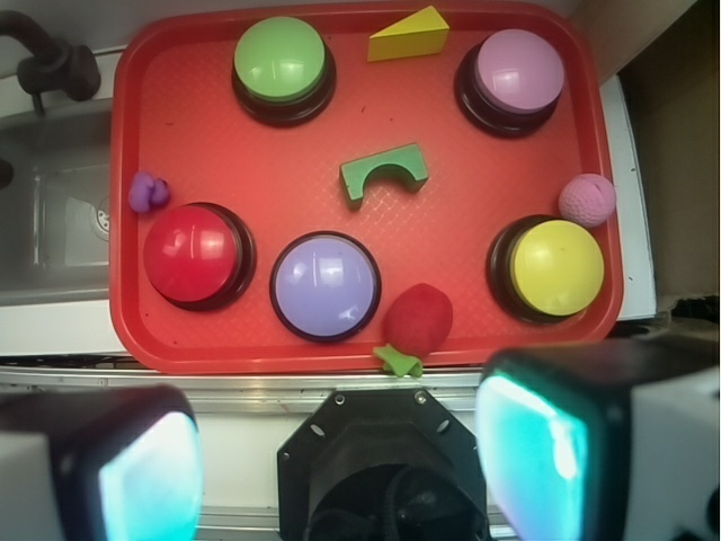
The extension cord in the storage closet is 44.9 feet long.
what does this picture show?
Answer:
A wrist camera view of a red tray with colorful domed buttons, toy blocks and a few small toys on it, next to a sink.
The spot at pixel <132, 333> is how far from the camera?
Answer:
around 0.290 m
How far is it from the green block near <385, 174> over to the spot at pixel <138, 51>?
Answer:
around 0.244 m
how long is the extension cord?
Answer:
It's 44.9 feet long.
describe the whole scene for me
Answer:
A red tray sits across a counter and a small sink, holding five domed buttons in green, pink, red, purple and yellow. Between them are a yellow wedge block, a green arch block, a pink dimpled ball, a small purple object and a soft red toy with a green top. The gripper's two fingers, glowing teal, show at the bottom of the view.
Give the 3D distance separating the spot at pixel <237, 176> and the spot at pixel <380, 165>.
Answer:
around 0.121 m
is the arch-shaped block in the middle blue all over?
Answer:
No, the arch-shaped block is green.
